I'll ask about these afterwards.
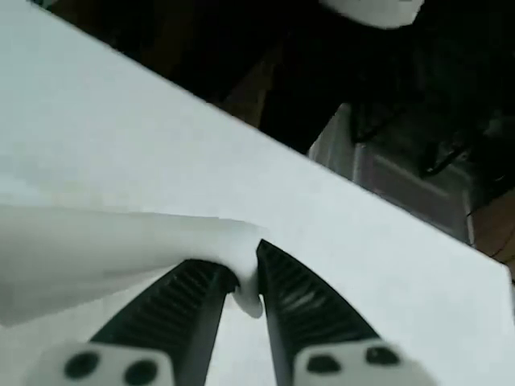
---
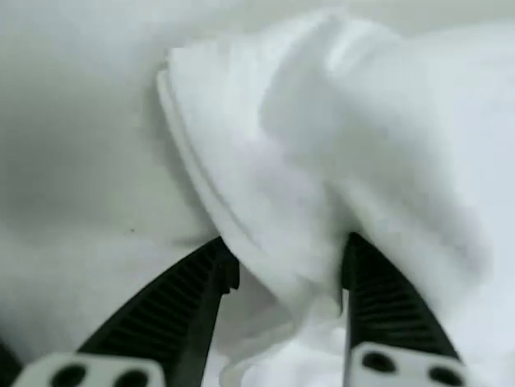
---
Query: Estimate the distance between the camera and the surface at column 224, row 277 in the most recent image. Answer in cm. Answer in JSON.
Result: {"result_cm": 12.1}
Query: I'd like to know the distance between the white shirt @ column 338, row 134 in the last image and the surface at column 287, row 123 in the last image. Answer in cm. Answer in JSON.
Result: {"result_cm": 1.7}
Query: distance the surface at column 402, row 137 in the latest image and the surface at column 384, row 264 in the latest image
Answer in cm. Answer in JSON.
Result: {"result_cm": 4.2}
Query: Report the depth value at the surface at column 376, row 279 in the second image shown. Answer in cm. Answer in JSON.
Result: {"result_cm": 10.5}
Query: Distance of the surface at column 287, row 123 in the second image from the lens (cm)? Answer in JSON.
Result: {"result_cm": 12.1}
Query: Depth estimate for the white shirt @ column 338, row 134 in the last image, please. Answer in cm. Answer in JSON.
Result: {"result_cm": 12.2}
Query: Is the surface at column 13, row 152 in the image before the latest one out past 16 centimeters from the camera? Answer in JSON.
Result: {"result": true}
